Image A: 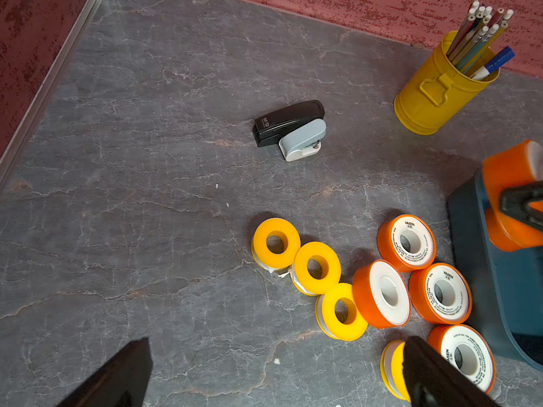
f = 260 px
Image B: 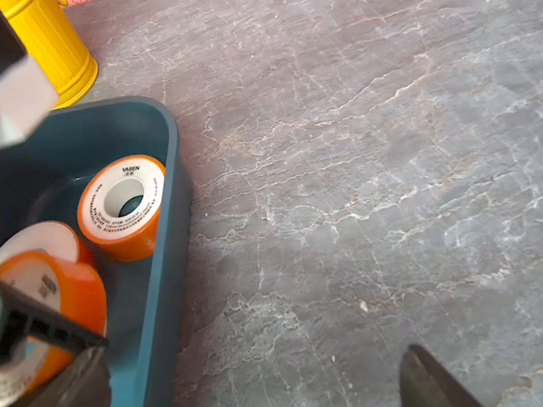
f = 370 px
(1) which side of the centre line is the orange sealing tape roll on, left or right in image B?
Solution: left
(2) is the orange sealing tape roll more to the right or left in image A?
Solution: right
